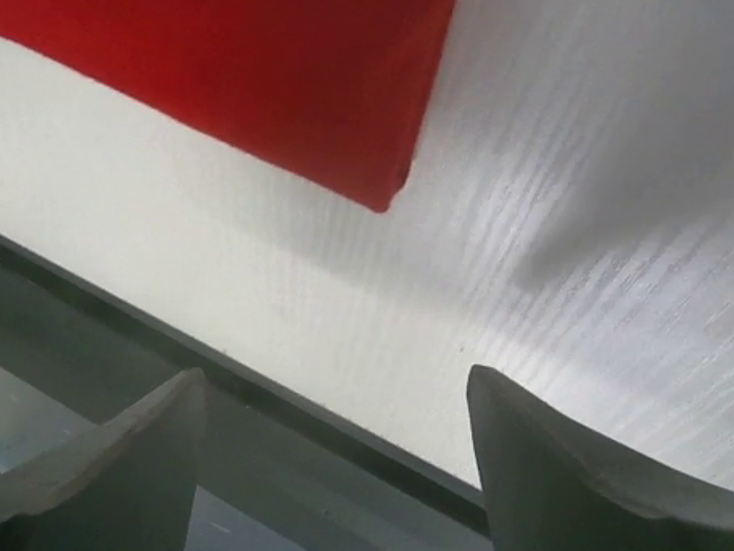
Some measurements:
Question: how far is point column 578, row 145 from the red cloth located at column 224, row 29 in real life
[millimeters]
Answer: About 82 mm

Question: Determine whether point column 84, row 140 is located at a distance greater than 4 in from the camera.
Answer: Yes

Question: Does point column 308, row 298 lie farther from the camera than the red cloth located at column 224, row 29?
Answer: Yes

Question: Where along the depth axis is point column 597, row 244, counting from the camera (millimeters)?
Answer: About 142 mm

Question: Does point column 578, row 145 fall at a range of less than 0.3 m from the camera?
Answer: Yes

